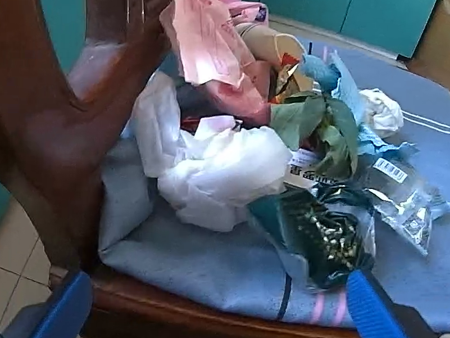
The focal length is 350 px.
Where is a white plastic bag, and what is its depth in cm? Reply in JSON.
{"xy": [210, 172], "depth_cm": 18.6}
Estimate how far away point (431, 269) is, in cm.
22.2
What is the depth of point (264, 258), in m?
0.214
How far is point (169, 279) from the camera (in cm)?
18.5
